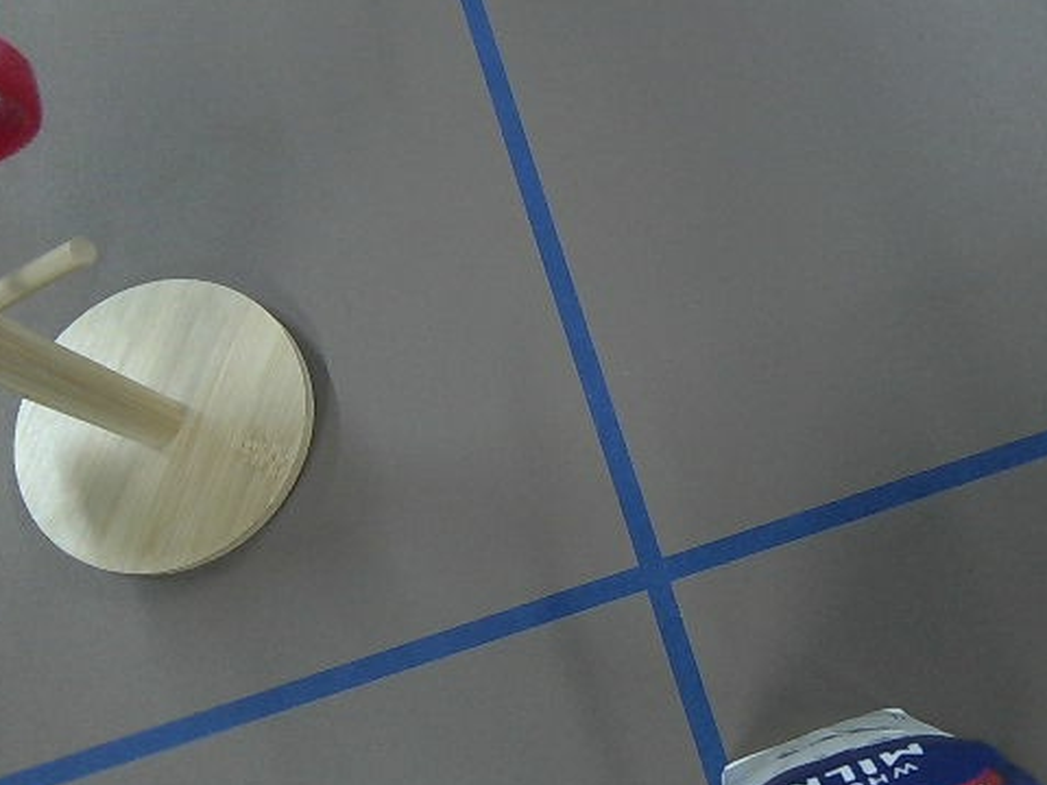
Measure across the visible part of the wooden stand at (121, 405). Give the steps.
Actual size: about 12.9 cm
Edges: (15, 462), (278, 323)
Apparent size = sqrt((278 - 15)^2 + (462 - 323)^2) = 297 px
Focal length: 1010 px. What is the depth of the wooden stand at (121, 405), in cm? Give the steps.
Depth = focal length * actual size / apparent size = 1010 * 12.9 / 297 = 43.9 cm
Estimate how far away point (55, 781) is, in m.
0.414
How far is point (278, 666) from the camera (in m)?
0.421
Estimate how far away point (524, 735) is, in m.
0.407
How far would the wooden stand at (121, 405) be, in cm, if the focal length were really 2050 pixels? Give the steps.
Depth = focal length * actual size / apparent size = 2050 * 12.9 / 297 = 89.0 cm
